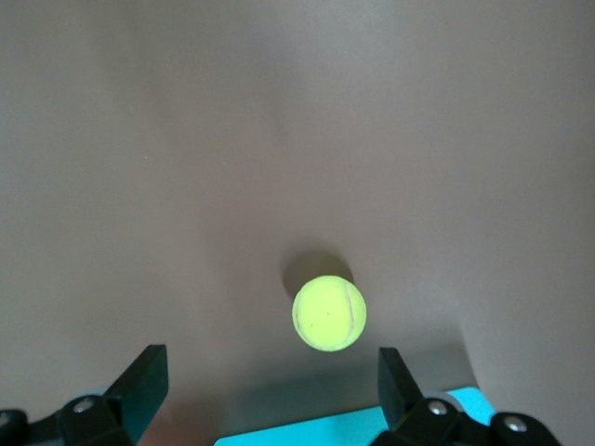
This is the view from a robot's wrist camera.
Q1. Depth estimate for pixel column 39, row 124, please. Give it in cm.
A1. 35.2 cm

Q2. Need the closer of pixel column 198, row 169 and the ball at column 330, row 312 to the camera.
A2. the ball at column 330, row 312

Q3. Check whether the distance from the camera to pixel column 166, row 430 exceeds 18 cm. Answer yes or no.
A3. yes

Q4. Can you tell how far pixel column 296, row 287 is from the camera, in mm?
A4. 364 mm

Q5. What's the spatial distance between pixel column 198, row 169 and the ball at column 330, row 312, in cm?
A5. 18.2 cm

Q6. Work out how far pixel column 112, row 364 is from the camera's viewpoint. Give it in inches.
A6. 16.2 in

